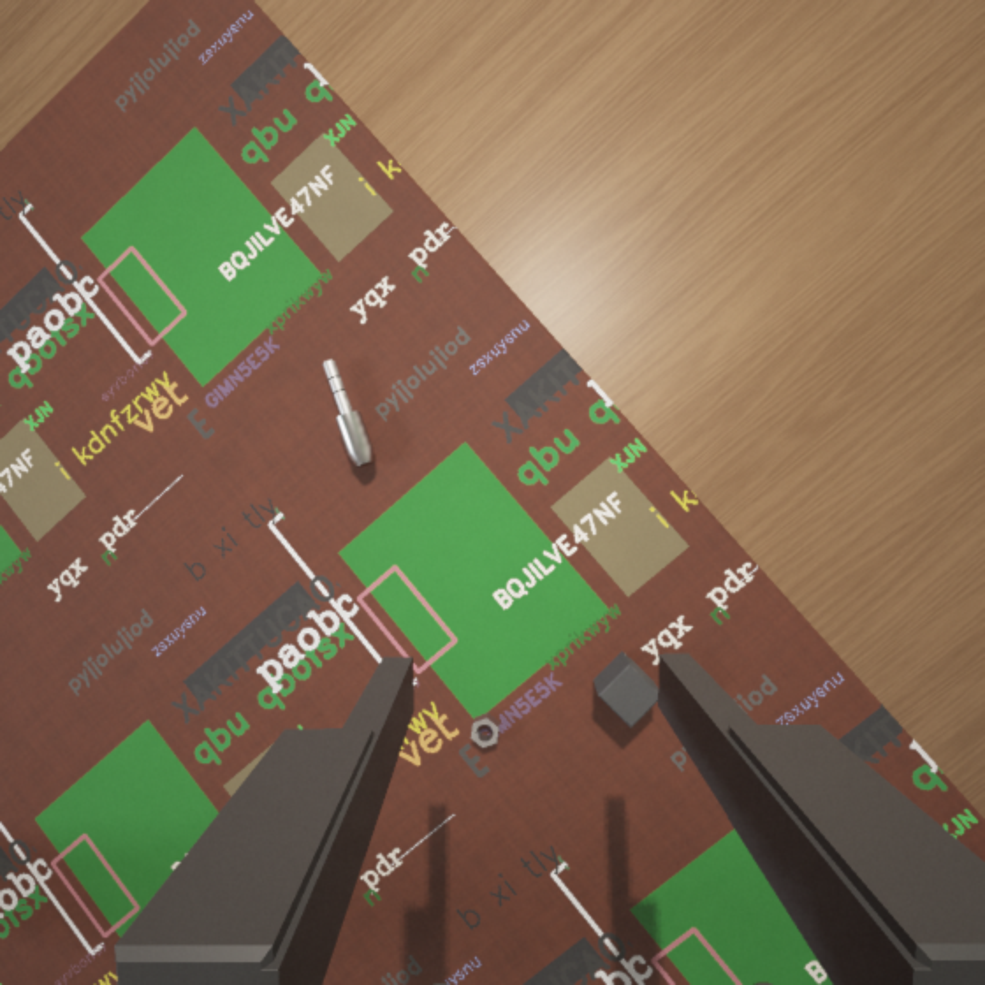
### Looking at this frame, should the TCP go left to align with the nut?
Yes

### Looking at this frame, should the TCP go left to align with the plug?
Yes

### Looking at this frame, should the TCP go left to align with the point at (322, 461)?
Yes

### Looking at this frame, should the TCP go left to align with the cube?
No

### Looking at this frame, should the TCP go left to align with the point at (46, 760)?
Yes

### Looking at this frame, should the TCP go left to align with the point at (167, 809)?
Yes

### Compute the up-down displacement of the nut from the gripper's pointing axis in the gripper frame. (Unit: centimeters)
Down: 7.2 cm

